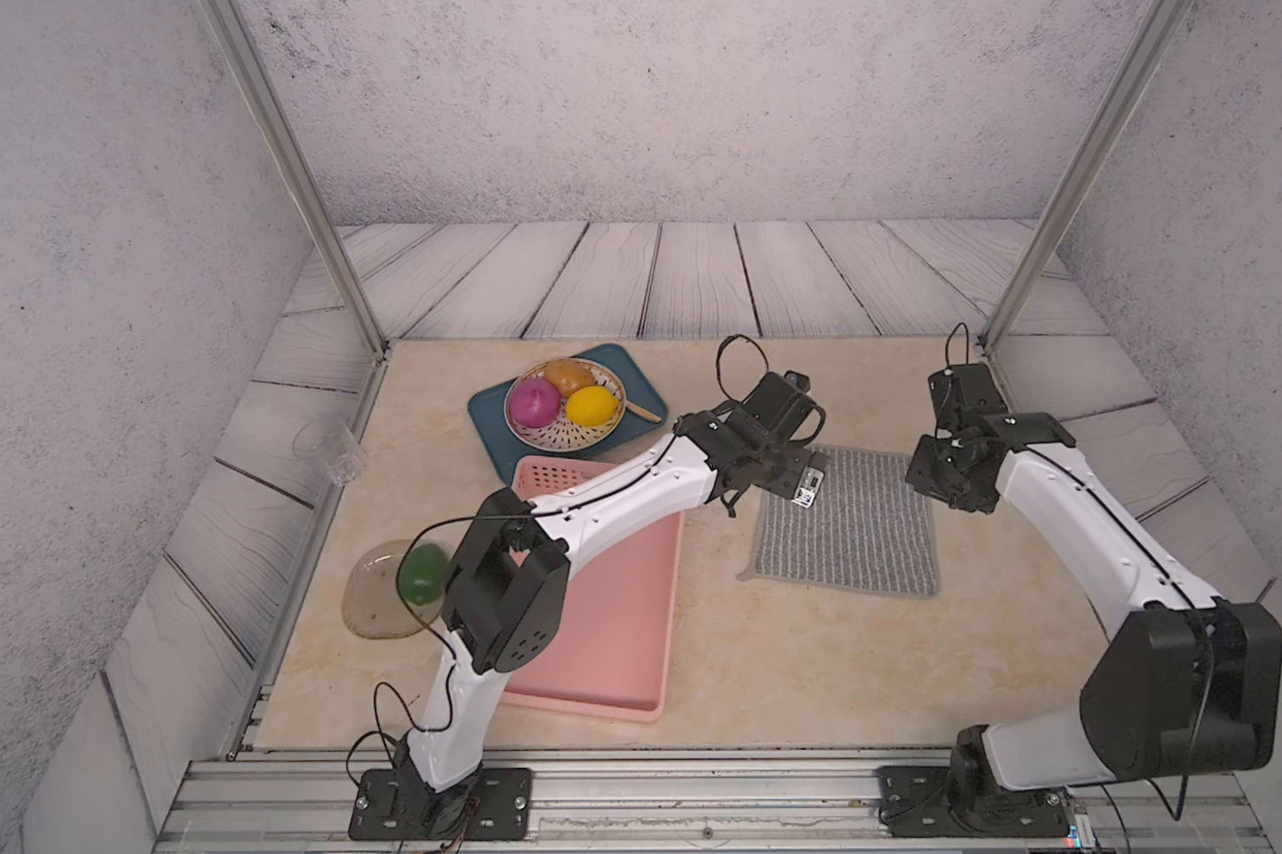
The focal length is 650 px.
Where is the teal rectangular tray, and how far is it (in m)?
(636, 388), 1.154 m
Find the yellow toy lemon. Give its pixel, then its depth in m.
(594, 405), 1.080 m
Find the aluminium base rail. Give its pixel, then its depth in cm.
(510, 799), 74.5 cm
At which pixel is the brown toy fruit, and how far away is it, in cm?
(569, 376), 111.0 cm
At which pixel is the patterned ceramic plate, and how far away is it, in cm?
(564, 436), 108.3 cm
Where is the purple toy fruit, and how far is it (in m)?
(533, 402), 1.057 m
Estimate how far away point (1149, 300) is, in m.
0.88
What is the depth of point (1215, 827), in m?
0.73
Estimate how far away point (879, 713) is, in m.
0.81
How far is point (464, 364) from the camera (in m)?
1.22
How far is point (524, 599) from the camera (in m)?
0.49
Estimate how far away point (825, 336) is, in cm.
126.3
